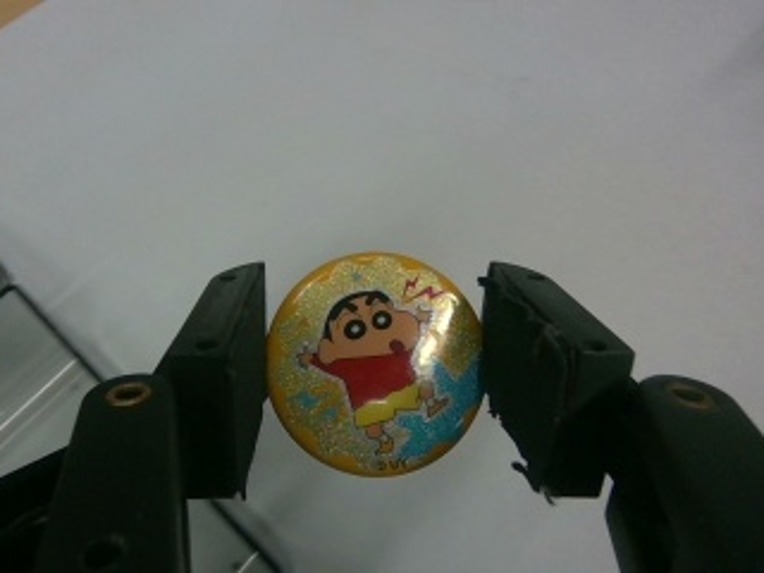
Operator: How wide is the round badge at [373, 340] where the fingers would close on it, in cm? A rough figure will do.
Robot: 4 centimetres
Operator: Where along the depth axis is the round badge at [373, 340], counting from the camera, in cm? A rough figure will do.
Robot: 9 centimetres
